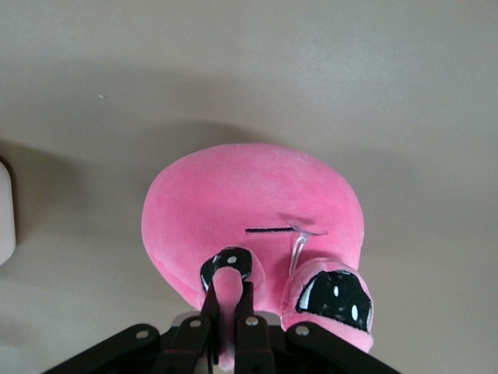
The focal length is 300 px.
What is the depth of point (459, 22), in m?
0.35
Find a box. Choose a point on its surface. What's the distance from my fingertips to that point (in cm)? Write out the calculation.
Where the fingertips would meet: pixel (231, 298), depth ~ 16.4 cm
Box: pixel (4, 211), depth ~ 44.6 cm
Ahead = object depth - fingertip depth = 44.6 - 16.4 = 28.2 cm
Right of the fingertips ~ -35.8 cm
Down from the fingertips ~ -2.5 cm
Straight-line distance = sqrt(ahead**2 + right**2 + down**2) = sqrt(28.2**2 + (-35.8)**2 + (-2.5)**2) = 45.6 cm
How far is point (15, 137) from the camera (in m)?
0.44
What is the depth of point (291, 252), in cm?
19.0
